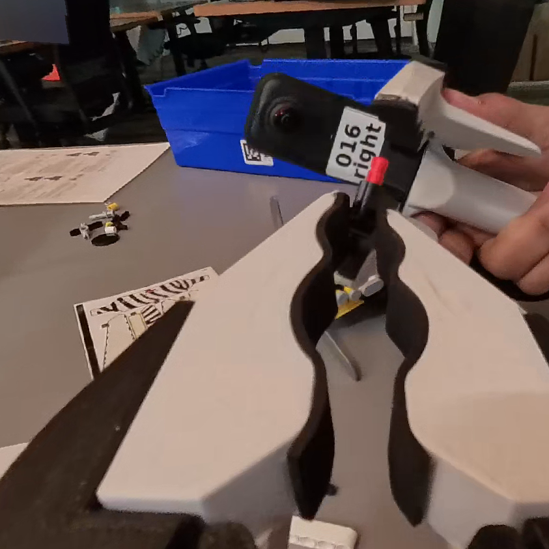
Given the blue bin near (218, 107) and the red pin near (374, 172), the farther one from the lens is the blue bin.
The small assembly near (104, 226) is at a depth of 549 millimetres.
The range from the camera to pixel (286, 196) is 579 millimetres.
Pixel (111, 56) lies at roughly 2671 millimetres from the camera.
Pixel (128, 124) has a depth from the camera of 3860 millimetres.
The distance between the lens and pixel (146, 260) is 487 millimetres.
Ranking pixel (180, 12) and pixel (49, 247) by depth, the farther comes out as pixel (180, 12).
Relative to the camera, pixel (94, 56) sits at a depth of 2521 millimetres.
